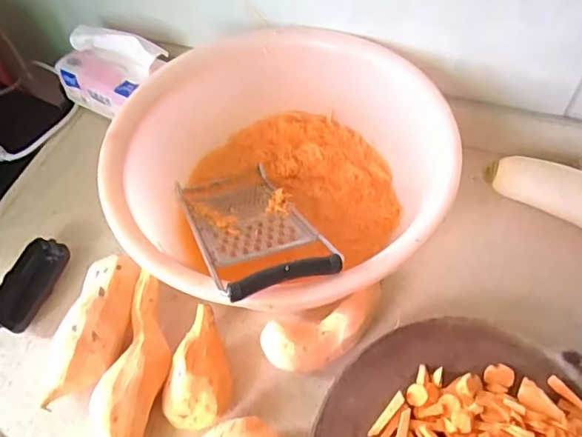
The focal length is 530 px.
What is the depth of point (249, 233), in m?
0.55
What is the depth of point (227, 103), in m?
0.52
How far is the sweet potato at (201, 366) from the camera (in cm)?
52.6
